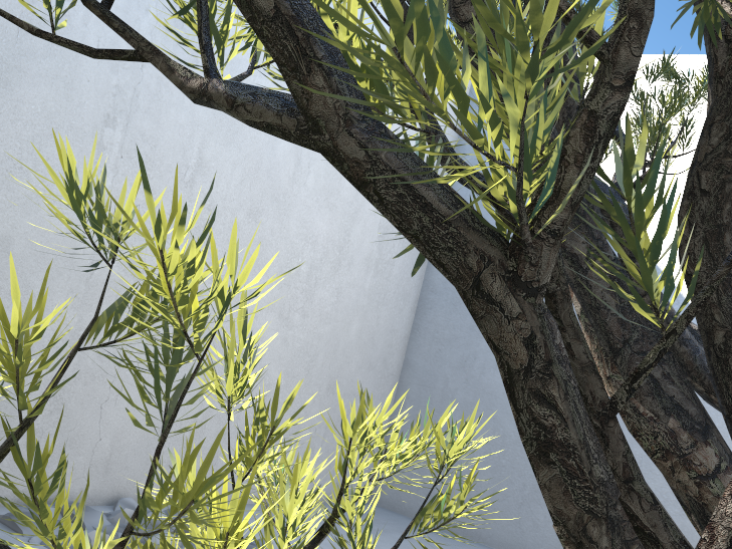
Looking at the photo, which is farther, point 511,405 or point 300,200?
point 300,200

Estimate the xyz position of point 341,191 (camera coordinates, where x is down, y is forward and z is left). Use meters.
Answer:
(-0.42, 4.53, 0.12)

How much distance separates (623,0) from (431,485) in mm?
4932

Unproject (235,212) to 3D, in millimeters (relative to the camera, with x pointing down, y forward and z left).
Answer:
(-274, 3953, 577)

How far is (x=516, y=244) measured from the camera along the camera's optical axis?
0.71 feet

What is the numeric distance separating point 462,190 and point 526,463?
5.35 ft

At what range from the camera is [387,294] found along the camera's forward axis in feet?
16.4

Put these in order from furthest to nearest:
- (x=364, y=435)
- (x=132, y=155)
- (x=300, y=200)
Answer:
(x=300, y=200)
(x=132, y=155)
(x=364, y=435)

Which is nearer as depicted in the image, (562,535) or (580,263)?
(562,535)

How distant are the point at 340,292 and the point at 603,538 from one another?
4.44 m

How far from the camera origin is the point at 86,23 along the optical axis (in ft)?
10.6

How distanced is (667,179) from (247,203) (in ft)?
7.09

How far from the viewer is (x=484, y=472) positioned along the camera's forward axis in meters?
4.80

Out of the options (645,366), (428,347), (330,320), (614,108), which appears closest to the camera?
(614,108)

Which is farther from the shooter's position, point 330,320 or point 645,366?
point 330,320

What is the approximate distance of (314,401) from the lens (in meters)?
4.61

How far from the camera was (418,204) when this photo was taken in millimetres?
212

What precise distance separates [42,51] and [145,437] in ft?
5.19

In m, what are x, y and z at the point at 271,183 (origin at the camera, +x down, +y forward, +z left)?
(-0.42, 4.11, 0.43)

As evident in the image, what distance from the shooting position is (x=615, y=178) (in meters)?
1.23

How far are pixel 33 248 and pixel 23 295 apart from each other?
0.17 meters

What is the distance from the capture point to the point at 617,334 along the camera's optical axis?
51 cm

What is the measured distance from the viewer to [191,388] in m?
3.89
